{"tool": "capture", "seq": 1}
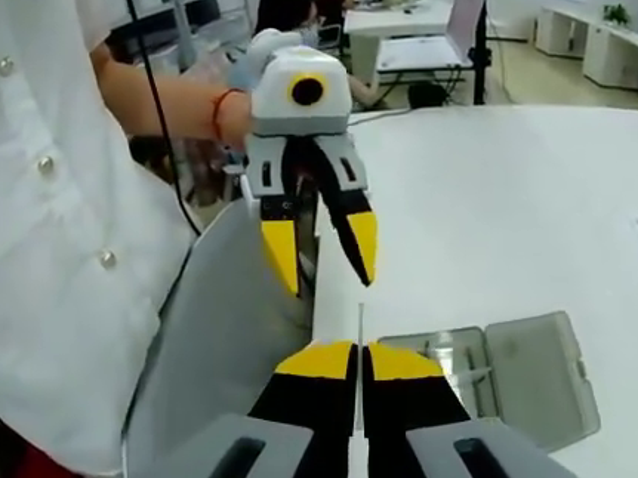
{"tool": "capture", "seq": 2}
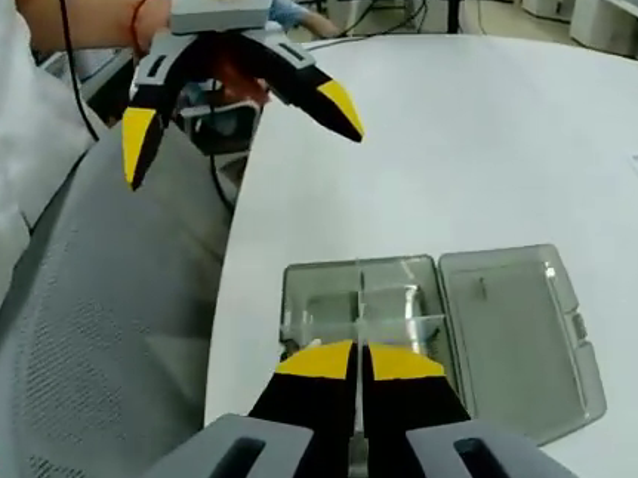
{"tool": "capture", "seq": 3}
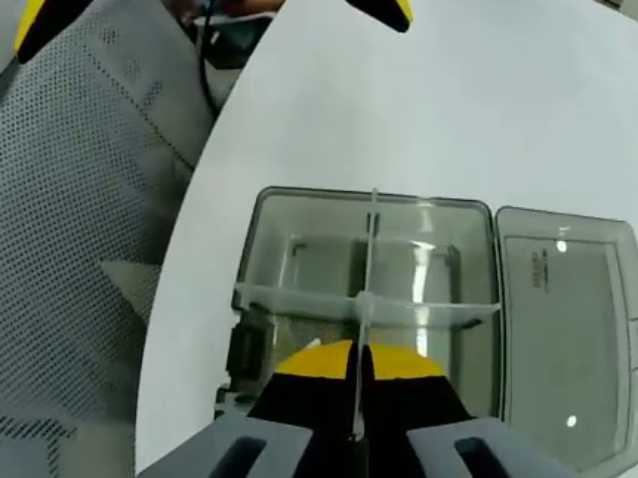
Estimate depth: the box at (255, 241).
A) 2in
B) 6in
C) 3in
B
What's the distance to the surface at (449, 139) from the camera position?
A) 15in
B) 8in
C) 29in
B
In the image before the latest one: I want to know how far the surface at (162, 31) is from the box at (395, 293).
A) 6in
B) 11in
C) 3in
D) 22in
B
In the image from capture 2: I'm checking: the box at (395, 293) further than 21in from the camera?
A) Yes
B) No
B
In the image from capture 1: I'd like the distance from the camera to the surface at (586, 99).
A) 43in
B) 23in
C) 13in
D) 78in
D
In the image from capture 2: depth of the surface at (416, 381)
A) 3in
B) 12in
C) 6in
A
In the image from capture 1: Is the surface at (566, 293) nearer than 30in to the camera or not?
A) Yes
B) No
A
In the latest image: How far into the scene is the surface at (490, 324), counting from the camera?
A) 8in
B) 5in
B
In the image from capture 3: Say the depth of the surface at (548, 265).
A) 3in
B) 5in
B
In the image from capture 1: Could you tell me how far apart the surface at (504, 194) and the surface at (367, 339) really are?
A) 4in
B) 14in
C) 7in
B
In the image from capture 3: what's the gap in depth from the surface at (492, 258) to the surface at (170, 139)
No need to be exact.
4in
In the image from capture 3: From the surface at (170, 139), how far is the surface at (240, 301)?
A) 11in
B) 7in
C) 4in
B
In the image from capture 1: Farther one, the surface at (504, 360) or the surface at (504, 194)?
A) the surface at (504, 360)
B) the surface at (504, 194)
B
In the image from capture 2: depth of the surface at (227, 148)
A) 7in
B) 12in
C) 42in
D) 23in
C
